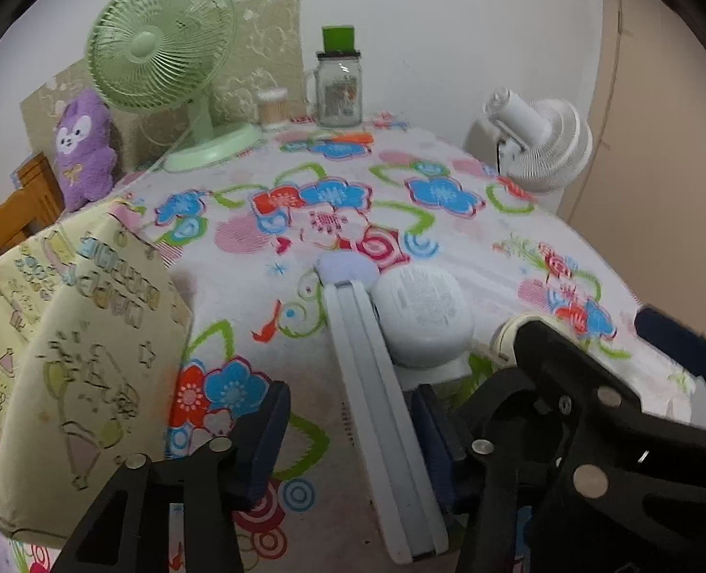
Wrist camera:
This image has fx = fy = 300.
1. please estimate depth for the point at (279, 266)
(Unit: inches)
approximately 8.3 inches
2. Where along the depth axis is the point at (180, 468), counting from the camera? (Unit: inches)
approximately 2.3 inches
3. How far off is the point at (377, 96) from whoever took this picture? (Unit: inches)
approximately 22.0 inches
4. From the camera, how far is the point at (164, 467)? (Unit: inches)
approximately 2.3 inches
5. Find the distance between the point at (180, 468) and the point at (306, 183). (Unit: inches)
approximately 11.4 inches
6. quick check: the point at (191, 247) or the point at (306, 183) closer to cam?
the point at (191, 247)
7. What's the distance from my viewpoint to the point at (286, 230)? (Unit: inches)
approximately 9.5 inches
